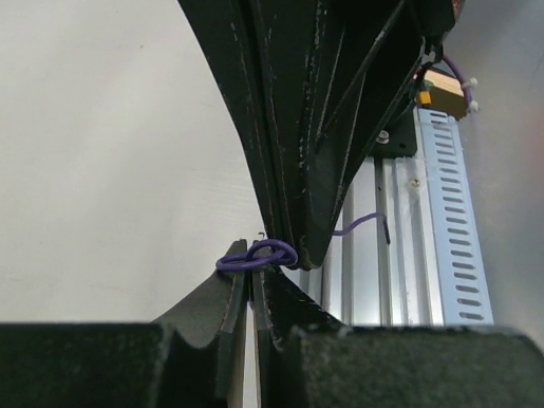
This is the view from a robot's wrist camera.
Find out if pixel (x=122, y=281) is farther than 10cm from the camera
Yep.

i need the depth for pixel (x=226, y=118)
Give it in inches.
Roughly 16.1in.

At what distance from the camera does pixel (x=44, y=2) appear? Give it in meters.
Roughly 0.489m.

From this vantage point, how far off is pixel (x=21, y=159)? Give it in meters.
Roughly 0.362m.

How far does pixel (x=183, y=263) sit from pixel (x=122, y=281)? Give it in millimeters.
Roughly 48mm.

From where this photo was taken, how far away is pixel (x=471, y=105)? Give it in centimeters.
Roughly 44.4cm.

